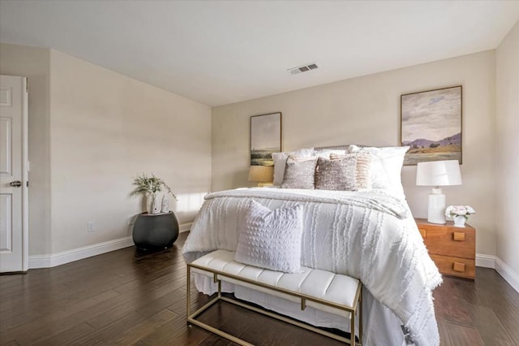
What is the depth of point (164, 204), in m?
3.396
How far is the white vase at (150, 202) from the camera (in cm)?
340.2
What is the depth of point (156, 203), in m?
3.305
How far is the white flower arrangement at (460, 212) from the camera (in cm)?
235.7
